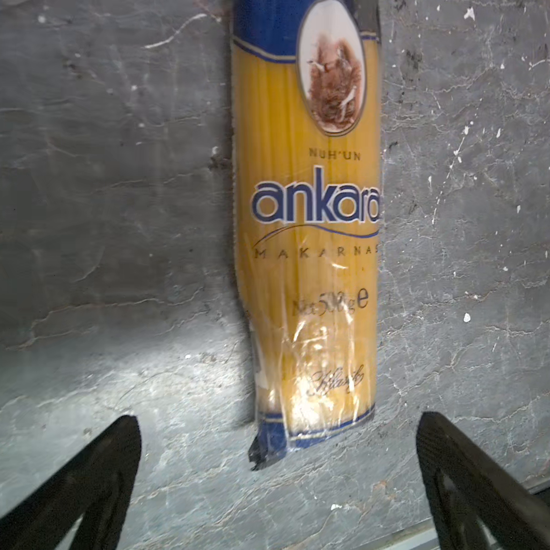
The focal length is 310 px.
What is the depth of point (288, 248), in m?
0.14
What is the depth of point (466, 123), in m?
0.22
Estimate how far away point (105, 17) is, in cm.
12.8
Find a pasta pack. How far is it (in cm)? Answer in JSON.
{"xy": [307, 239], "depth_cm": 14.1}
